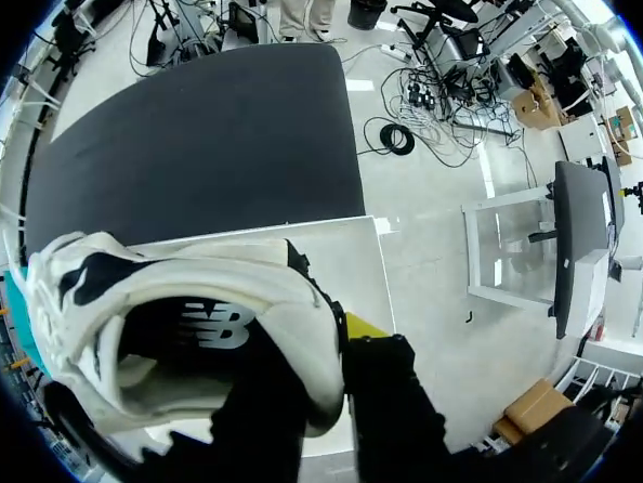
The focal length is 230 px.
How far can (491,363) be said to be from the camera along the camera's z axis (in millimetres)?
1263

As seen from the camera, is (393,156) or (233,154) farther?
(393,156)

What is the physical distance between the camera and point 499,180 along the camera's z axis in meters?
1.23

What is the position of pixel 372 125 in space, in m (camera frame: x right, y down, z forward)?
(0.287, -0.652, 1.142)

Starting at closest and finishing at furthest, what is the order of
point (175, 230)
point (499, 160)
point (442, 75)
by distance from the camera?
point (175, 230) < point (442, 75) < point (499, 160)

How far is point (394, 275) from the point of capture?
1.17 meters

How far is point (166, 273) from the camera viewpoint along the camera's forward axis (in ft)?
0.24

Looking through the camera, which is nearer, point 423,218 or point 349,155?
point 349,155

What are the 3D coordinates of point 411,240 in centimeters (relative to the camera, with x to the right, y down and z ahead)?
(48.9, -0.1, 117.1)

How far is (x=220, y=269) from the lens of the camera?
3.24 inches

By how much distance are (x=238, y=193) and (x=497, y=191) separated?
1.66 meters

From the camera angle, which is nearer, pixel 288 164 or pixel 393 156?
pixel 288 164

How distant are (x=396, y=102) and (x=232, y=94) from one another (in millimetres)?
1181

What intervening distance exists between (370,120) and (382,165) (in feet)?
0.91

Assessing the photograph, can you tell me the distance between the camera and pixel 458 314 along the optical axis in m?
1.21

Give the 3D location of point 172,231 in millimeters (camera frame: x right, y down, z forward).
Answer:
(-247, -15, 321)

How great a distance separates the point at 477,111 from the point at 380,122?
0.76 m

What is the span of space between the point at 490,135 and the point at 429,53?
76.6 centimetres

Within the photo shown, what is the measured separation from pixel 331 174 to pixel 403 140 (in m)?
1.04

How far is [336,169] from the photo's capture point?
344mm

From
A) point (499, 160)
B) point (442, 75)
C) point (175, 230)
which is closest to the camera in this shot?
point (175, 230)

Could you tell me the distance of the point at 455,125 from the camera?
45.94 inches

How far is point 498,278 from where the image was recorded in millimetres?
1152
